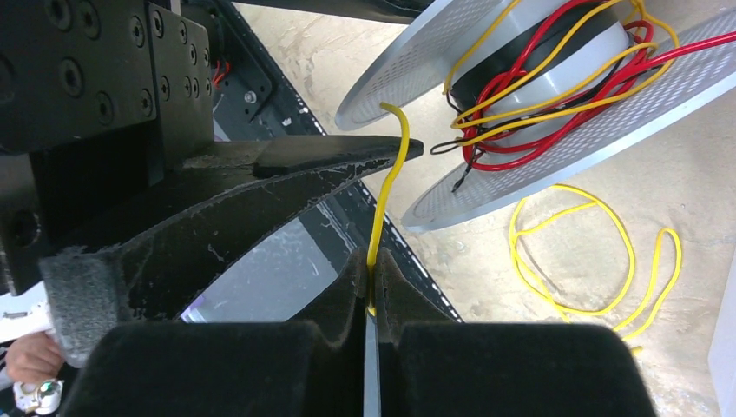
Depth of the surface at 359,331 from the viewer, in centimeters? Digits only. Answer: 7.1
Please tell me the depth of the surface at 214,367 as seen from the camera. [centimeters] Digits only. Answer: 3.2
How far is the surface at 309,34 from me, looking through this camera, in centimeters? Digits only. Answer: 36.8
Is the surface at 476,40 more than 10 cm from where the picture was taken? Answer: Yep
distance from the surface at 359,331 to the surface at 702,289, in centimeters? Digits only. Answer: 32.9
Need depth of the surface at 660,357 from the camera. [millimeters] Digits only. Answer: 318
